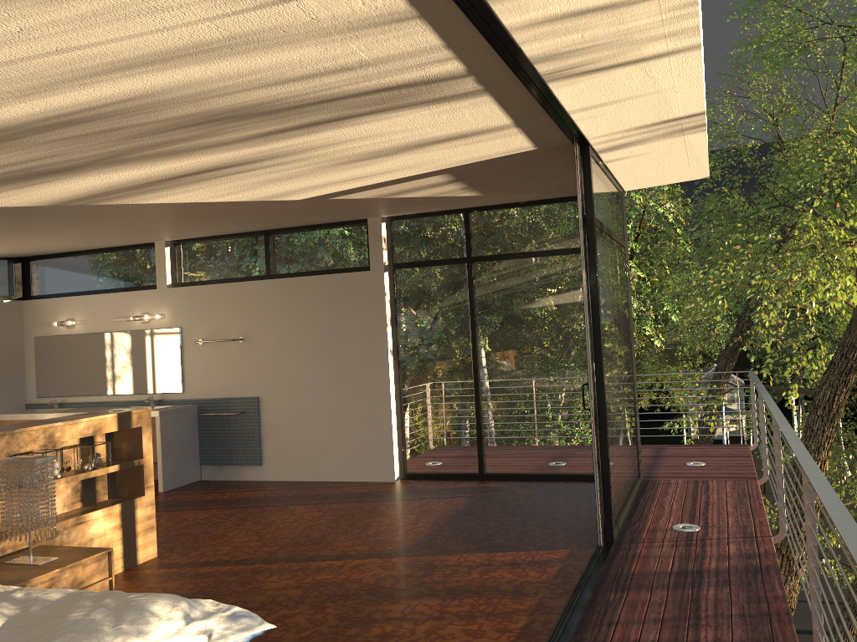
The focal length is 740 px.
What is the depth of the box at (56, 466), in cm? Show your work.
Endpoints: (31, 451), (61, 477)
Real span ≈ 22.8 cm
Span in the image = √((61 - 31)² + (477 - 451)²) = 40 px
Depth = focal length × real span / span in the image = 740 × 22.8 / 40 = 421.8 cm
